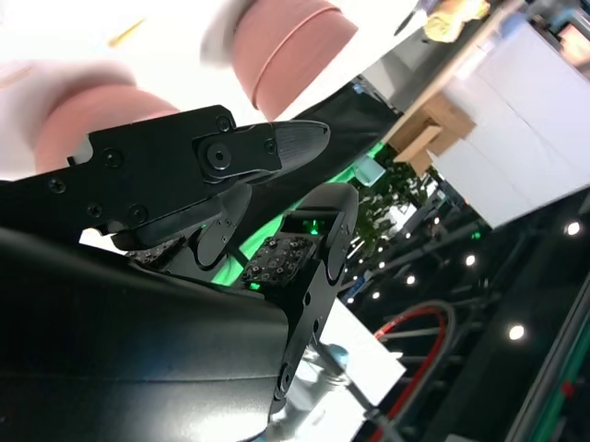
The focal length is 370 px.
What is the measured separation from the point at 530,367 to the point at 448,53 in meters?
2.673

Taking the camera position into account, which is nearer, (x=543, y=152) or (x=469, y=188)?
(x=543, y=152)

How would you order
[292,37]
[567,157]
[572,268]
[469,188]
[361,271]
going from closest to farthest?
[292,37] < [567,157] < [469,188] < [572,268] < [361,271]

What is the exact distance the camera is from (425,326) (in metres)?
4.437

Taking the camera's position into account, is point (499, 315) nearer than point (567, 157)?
No

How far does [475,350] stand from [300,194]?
10.943 ft

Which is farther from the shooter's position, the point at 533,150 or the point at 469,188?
the point at 469,188

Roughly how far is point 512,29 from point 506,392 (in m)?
2.762

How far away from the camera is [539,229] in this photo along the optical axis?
414.2 cm

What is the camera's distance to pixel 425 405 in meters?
3.565

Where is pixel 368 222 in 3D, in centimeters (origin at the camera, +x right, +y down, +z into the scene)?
(74.3, -0.9, 382.2)

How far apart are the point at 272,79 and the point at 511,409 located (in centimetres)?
345.0

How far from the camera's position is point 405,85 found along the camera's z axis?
1942mm

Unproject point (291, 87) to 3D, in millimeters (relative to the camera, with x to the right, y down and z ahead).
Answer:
(-5, -121, 324)

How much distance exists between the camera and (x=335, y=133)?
1108mm

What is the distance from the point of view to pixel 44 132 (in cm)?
24.3

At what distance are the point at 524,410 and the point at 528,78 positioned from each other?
7.826ft

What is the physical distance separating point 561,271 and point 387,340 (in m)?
2.186

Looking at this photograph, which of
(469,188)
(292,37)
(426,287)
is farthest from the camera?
(426,287)

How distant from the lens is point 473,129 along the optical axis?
210.7cm

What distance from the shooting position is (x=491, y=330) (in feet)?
11.757

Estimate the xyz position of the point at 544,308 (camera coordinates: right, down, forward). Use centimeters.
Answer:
(228.5, 78.6, 332.7)

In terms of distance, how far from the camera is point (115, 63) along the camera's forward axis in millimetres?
255
